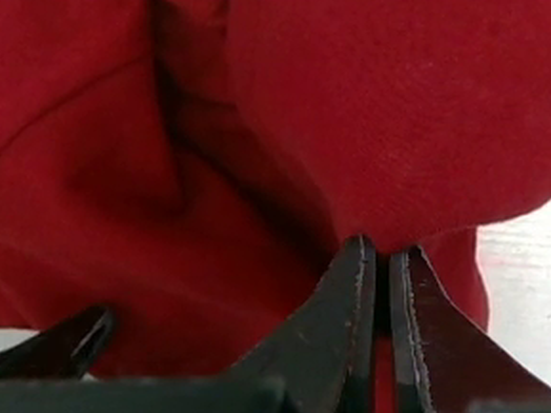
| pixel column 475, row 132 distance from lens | 15.4 cm. |
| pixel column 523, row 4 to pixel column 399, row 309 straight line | 8.6 cm. |
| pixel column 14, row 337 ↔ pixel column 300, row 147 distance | 17.3 cm. |
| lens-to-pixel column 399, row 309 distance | 10.6 cm. |
